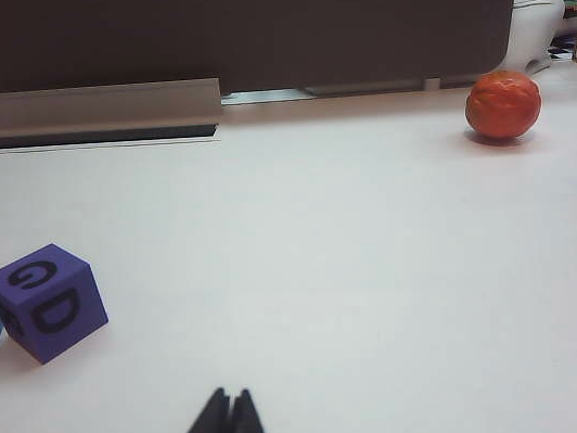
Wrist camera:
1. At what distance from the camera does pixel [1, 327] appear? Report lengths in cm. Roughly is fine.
35 cm
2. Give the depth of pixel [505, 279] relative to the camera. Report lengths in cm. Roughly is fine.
36 cm
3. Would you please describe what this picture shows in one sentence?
A white surface holds a purple cube with dark letters on its faces at the left and a round orange-red fruit at the upper right, with a large dark panel along the back and the dark tips of a gripper at the bottom.
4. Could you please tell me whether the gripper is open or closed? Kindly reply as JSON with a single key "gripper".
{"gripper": "closed"}
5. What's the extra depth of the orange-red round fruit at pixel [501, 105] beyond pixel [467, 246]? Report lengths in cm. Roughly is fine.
14 cm
